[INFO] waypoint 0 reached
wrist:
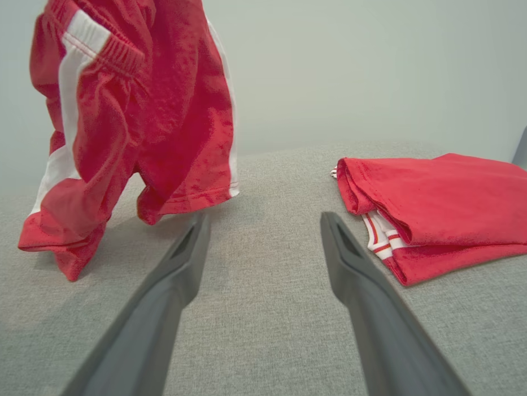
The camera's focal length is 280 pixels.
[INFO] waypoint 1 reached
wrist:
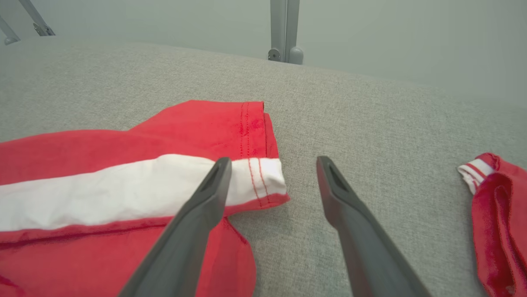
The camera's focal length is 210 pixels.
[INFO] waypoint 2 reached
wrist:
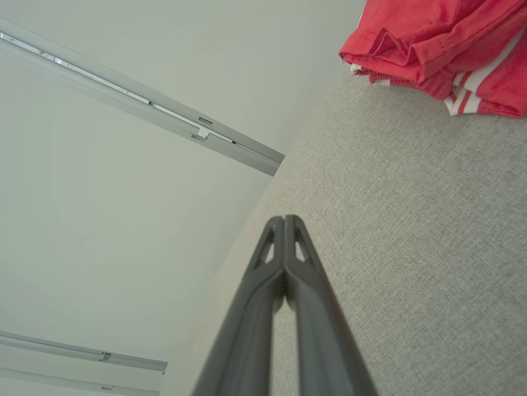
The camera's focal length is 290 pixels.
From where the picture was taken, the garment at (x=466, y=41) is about 6.0 inches away.
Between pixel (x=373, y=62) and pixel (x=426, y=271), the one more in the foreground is pixel (x=426, y=271).
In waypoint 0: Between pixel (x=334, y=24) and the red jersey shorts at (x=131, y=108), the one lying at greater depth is pixel (x=334, y=24).
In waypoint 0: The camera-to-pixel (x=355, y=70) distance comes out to 28.5 inches.
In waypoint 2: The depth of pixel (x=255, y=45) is 27.0 inches.
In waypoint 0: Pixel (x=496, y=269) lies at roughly 9.4 inches from the camera.
